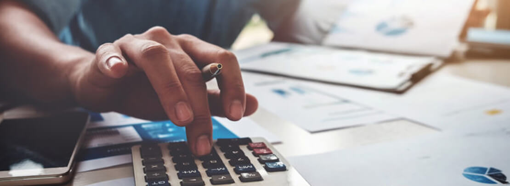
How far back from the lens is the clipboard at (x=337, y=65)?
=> 75.4 centimeters
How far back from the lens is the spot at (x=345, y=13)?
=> 97.0 centimeters
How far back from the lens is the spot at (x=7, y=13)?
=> 61.6 centimeters
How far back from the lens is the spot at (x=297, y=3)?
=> 100.8 centimeters
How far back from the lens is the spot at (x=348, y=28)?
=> 92.7 centimeters
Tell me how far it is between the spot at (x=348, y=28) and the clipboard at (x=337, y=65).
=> 18.9 centimeters
